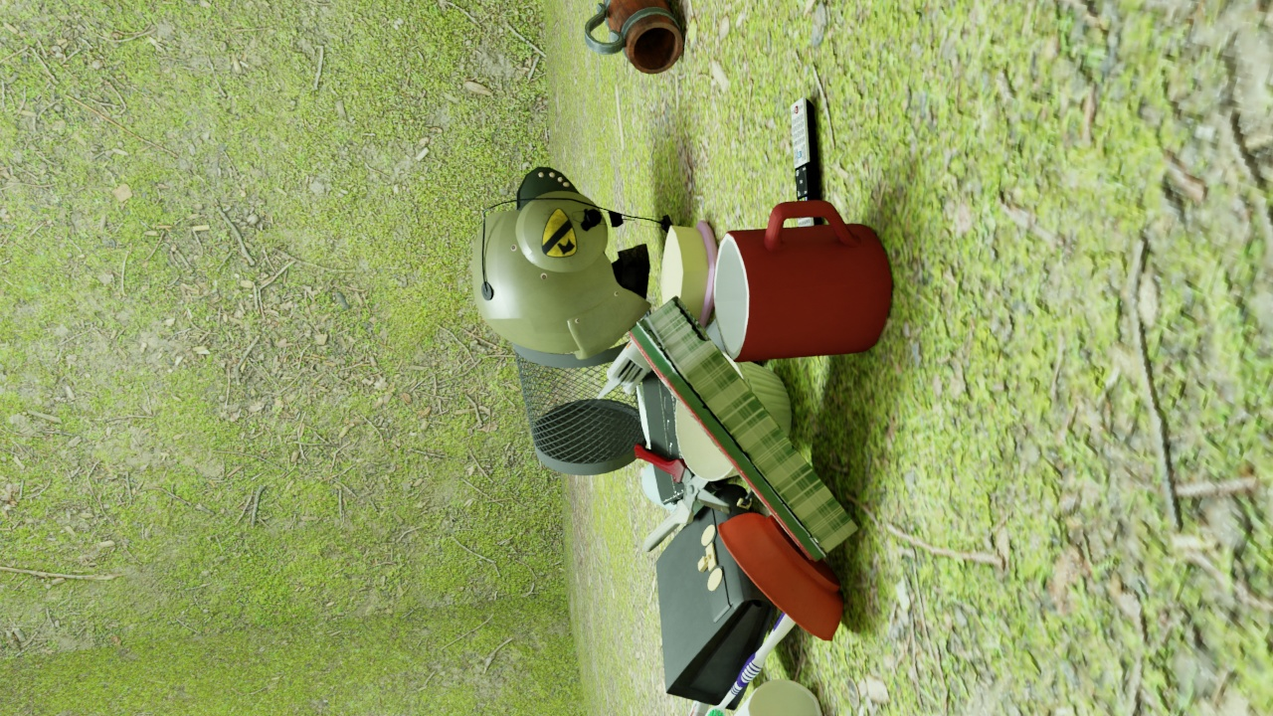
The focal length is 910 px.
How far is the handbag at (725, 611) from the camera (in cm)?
88.3
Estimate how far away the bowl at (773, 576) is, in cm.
71.1
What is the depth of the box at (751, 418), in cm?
68.0
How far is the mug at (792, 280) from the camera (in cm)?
61.1
